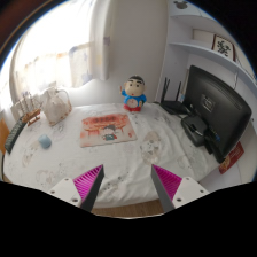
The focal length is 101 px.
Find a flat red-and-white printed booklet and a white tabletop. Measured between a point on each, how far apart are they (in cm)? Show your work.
Flat red-and-white printed booklet: pixel (107, 128), depth ≈ 49.3 cm
White tabletop: pixel (126, 159), depth ≈ 38.7 cm
Gap in the image plane ≈ 15.3 cm
Depth gap = 49.3 - 38.7 = 10.6 cm
Straight-line distance = √(gap in the image plane² + depth gap²) = √(15.3² + 10.6²) = 18.6 cm
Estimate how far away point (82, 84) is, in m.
0.612
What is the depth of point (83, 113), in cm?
57.0
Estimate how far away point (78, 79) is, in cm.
57.1
